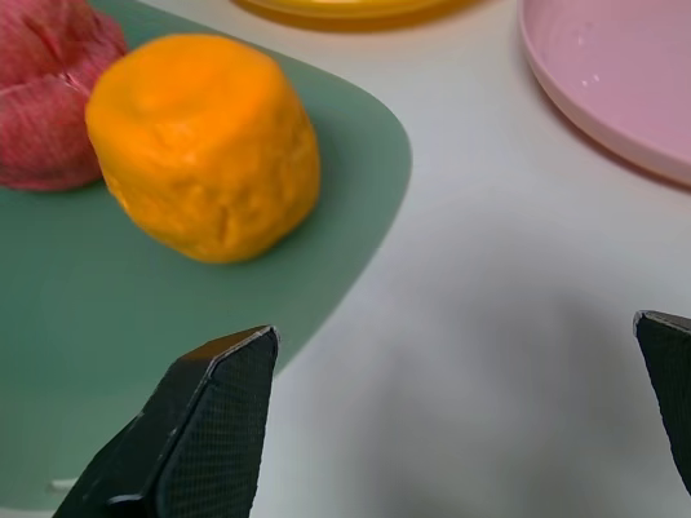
From this photo, how wide is the orange fruit?
Answer: Roughly 0.064 m.
What depth does the camera see the orange fruit at?
Answer: Its depth is about 0.135 m.
